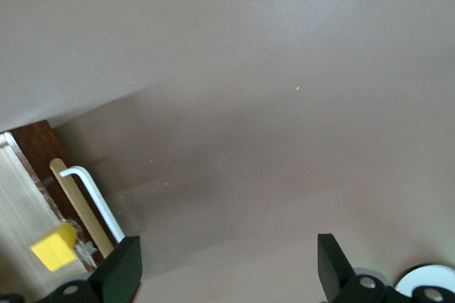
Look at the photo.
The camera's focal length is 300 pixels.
Horizontal side of the fingertips where the handle appears: left
In the camera's frame, moving the handle at pixel (78, 170) to where the yellow block at pixel (54, 249) is takes 4.0 cm left, 11.8 cm down and 0.7 cm forward.
